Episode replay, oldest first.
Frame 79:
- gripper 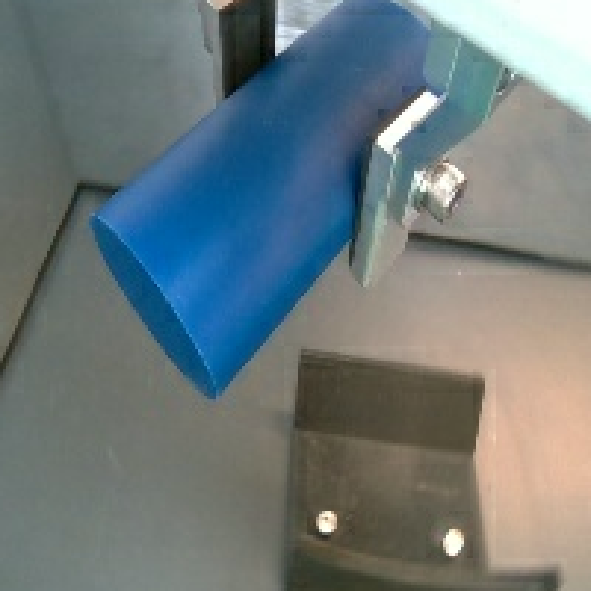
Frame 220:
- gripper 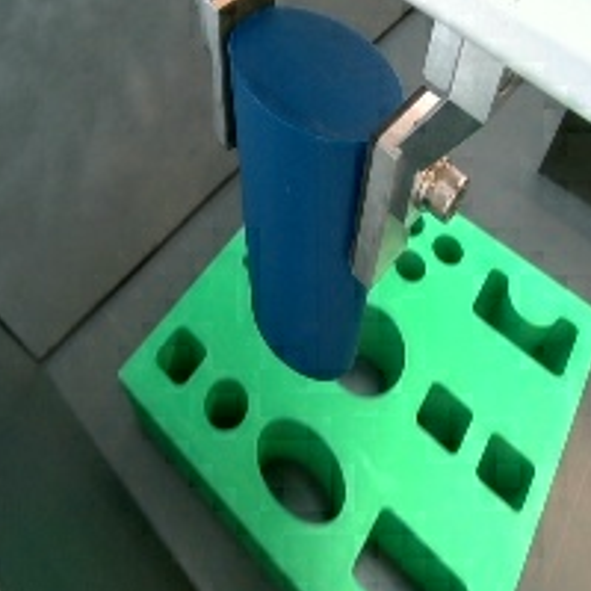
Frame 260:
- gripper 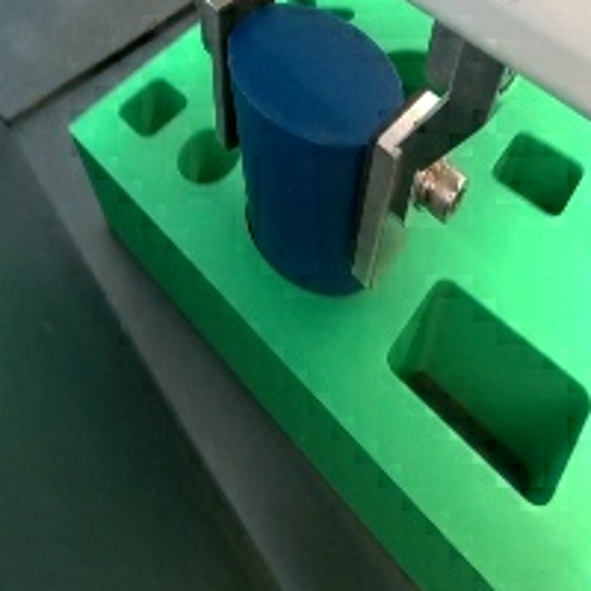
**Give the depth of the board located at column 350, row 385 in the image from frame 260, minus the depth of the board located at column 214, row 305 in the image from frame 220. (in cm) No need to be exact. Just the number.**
-16

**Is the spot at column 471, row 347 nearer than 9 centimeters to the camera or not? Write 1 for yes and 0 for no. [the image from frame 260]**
0

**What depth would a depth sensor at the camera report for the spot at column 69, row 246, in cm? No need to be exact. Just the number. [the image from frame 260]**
24

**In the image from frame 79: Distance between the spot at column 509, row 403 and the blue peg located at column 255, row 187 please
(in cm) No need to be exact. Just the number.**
29

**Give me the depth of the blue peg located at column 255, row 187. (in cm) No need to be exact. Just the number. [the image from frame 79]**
12

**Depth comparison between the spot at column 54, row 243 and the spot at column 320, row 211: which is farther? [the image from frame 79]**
spot at column 54, row 243

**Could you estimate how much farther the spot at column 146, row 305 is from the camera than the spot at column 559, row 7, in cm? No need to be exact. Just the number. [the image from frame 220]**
30

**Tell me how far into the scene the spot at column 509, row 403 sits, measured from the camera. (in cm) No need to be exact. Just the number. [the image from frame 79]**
34

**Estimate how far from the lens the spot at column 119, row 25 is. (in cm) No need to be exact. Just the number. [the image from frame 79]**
38

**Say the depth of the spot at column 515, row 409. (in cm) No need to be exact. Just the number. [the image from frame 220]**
29

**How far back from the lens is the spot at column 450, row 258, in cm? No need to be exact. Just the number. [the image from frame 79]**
41

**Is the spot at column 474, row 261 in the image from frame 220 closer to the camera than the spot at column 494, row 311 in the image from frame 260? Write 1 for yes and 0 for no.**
0

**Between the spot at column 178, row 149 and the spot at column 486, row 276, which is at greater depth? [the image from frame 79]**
spot at column 486, row 276

